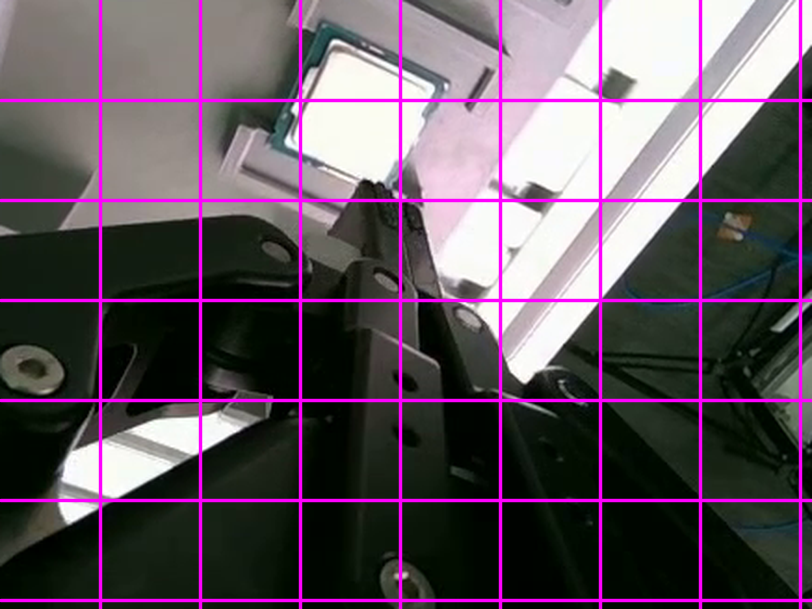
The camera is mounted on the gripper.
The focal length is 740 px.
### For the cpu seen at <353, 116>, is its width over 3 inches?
No

